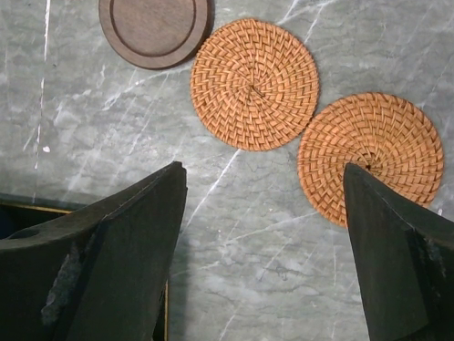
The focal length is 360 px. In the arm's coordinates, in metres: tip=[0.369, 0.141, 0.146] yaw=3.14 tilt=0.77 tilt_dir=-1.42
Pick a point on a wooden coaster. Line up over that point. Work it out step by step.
Wooden coaster: pixel (155, 0)
Spot straight below the gripper: (295, 132)
Gap right in the image ≈ -0.106 m
Gap up in the image ≈ 0.100 m
Image right, in the arm's axes = (cos(yaw), sin(yaw)) = (cos(3.14), sin(3.14)) = (-1.000, 0.002)
Image up, in the arm's axes = (-sin(yaw), cos(yaw)) = (-0.002, -1.000)
Move = gap right × image right + gap up × image up = -0.106 × (-1.000, 0.002) + 0.100 × (-0.002, -1.000) = (0.106, -0.100) m
Target = tip + move = (0.369, 0.141) + (0.106, -0.100) = (0.475, 0.041) m
Distance to move = √(0.106² + (-0.100)²) = 0.146 m
Lined up to begin with (within 0.02 m)? 0.146 ≥ 0.02, so no
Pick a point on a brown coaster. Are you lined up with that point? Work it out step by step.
Brown coaster: pixel (377, 132)
Spot straight below the gripper: (295, 132)
Gap right in the image ≈ 0.060 m
Gap up in the image ≈ 0.000 m
Image right, in the arm's axes = (cos(yaw), sin(yaw)) = (cos(3.14), sin(3.14)) = (-1.000, 0.002)
Image up, in the arm's axes = (-sin(yaw), cos(yaw)) = (-0.002, -1.000)
Move = gap right × image right + gap up × image up = 0.060 × (-1.000, 0.002) + 0.000 × (-0.002, -1.000) = (-0.060, 0.000) m
Target = tip + move = (0.369, 0.141) + (-0.060, 0.000) = (0.309, 0.141) m
Distance to move = √((-0.060)² + 0.000²) = 0.060 m
Lined up (within 0.02 m)? 0.060 ≥ 0.02, so no
